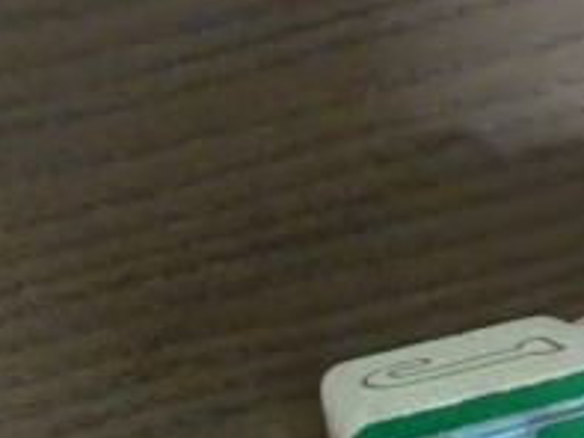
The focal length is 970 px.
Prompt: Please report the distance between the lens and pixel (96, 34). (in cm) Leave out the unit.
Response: 11

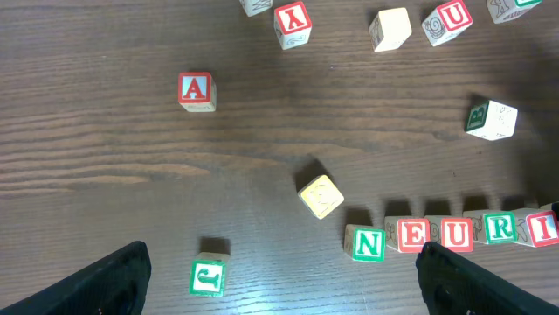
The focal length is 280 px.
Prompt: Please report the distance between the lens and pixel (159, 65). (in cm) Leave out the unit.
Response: 30

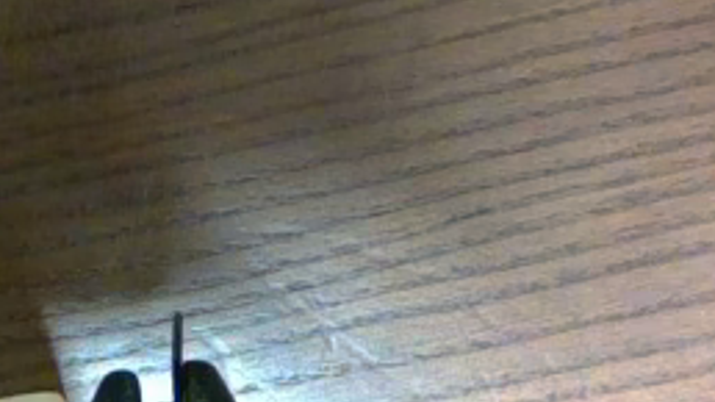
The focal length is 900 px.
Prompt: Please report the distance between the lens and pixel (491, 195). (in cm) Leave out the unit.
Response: 12

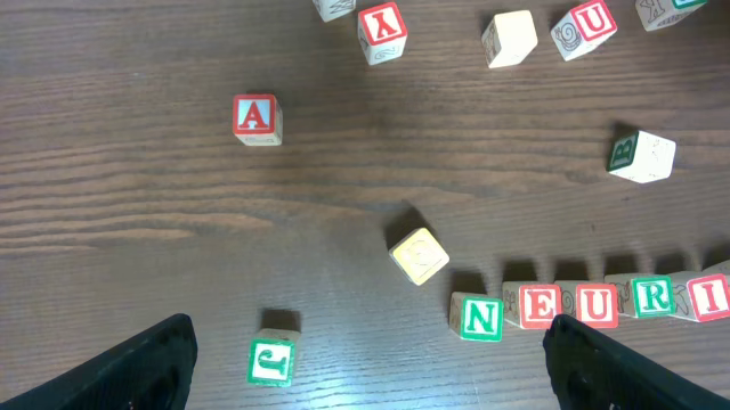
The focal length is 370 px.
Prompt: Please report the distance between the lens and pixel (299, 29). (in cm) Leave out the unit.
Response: 31

